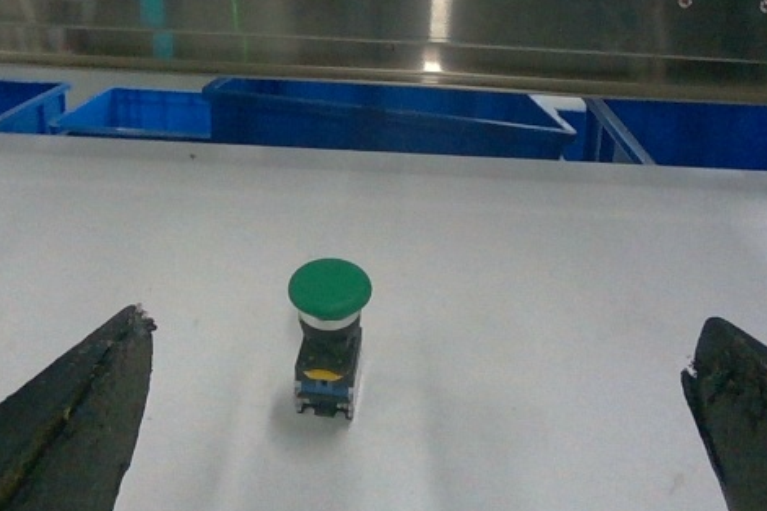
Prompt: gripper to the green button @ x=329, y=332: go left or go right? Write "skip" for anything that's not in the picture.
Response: left

